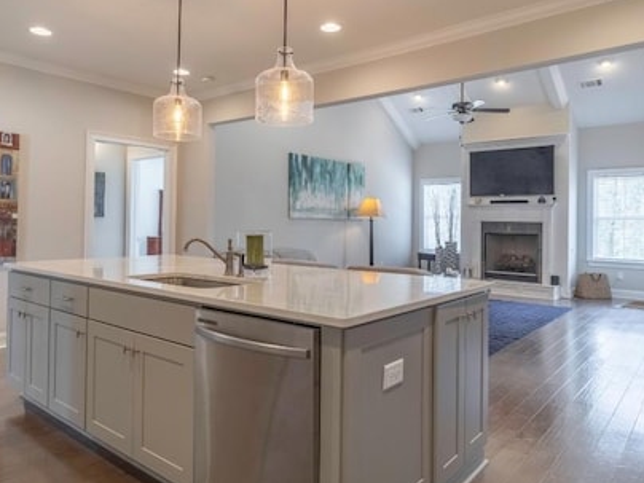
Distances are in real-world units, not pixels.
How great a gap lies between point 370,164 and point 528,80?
9.90ft

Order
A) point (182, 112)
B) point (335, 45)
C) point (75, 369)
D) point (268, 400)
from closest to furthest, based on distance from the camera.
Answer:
point (268, 400) → point (75, 369) → point (182, 112) → point (335, 45)

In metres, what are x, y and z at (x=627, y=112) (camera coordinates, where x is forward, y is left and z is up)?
(7.64, -4.78, 2.03)

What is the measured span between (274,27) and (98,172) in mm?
4067

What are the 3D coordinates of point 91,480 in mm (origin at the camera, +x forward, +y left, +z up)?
(2376, 1091, -1128)

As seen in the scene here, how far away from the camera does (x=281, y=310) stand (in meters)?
1.72

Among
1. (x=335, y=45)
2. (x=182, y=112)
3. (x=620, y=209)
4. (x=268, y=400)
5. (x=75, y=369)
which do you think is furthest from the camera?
(x=620, y=209)

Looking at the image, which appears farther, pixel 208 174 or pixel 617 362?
pixel 208 174

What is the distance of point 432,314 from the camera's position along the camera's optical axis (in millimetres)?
2047

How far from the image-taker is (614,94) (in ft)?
23.9

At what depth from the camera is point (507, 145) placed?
8.13 metres

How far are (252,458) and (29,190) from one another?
4134 mm

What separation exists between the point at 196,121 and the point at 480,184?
6.22m

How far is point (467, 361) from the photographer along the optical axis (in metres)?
2.32

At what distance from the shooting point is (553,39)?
340cm

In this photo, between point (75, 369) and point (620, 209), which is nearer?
point (75, 369)

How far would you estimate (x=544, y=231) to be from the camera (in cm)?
779

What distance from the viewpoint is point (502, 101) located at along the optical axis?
7.98m

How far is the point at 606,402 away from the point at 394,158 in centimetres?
703

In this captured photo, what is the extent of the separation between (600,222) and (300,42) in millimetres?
6548

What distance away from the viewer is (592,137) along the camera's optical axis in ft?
27.1

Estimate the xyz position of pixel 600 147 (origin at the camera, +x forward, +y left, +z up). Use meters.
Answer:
(8.18, -4.64, 1.58)

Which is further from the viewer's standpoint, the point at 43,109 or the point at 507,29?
the point at 43,109
